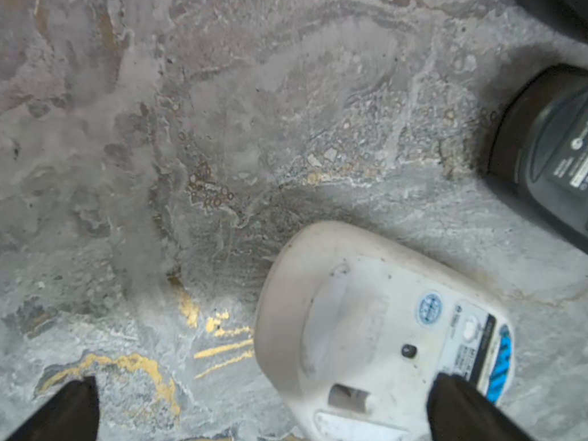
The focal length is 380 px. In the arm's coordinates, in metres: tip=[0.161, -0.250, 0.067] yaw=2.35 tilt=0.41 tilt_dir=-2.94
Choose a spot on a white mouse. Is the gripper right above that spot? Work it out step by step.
White mouse: pixel (366, 339)
Where the gripper would land: (232, 295)
Offset right in the picture: about 0.039 m
Offset up in the picture: about -0.003 m
Picture right, in the arm's axes = (cos(yaw), sin(yaw)) = (cos(2.35), sin(2.35)) = (-0.703, 0.711)
Picture up, in the arm's axes = (-sin(yaw), cos(yaw)) = (-0.711, -0.703)
Move = offset right * picture right + offset up * picture up = 0.039 * (-0.703, 0.711) + (-0.003) * (-0.711, -0.703) = (-0.025, 0.030) m
Goal = tip + move = (0.161, -0.250) + (-0.025, 0.030) = (0.136, -0.220) m
Length of the move = sqrt((-0.025)^2 + 0.030^2) = 0.039 m
Lined up (within 0.02 m)? 0.039 >= 0.02, so no
